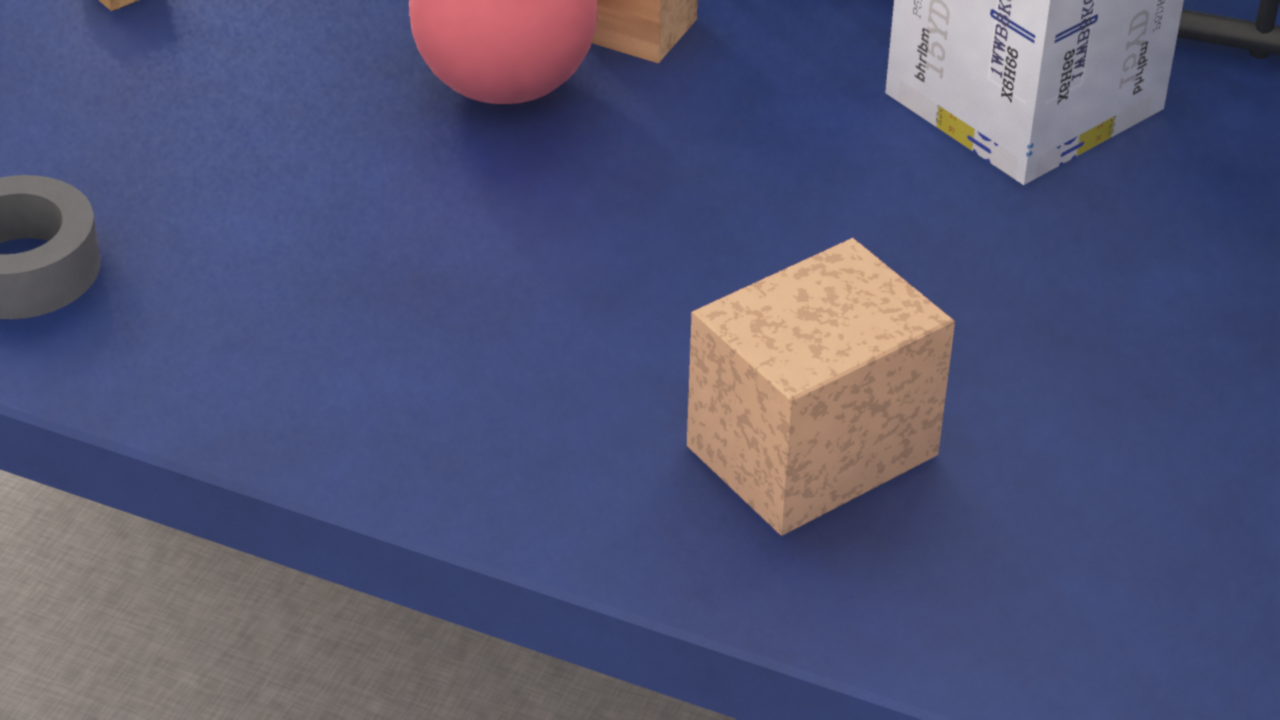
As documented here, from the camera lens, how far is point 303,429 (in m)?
0.804

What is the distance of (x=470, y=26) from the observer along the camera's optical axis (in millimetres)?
889

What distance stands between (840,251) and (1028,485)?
0.092 m

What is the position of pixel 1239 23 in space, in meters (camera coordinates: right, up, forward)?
(0.222, 0.124, 0.957)

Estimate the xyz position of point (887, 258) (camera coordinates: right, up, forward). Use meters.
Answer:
(0.083, 0.034, 0.871)

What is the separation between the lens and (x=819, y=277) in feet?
2.543

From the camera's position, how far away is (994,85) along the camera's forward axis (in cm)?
89.0

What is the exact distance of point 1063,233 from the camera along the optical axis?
0.882 meters

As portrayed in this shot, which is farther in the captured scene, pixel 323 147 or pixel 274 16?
pixel 274 16

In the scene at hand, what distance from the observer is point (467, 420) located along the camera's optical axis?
808mm

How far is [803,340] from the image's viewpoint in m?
0.753

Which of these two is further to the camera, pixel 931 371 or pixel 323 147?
pixel 323 147

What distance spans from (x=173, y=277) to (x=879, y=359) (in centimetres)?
25.0

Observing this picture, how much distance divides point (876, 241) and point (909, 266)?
0.65 inches

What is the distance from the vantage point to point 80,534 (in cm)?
191.1

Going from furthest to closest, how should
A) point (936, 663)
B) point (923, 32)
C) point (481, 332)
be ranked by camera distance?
point (923, 32) > point (481, 332) > point (936, 663)

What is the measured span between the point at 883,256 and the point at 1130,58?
4.62 inches

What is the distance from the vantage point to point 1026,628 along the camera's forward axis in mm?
746

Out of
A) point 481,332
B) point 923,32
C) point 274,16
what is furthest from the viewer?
point 274,16

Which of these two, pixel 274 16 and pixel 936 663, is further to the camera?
pixel 274 16

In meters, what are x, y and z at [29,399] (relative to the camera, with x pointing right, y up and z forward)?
(-0.192, -0.012, 0.812)

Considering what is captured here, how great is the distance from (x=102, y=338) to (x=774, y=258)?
0.731 ft

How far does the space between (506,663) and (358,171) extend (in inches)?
37.86
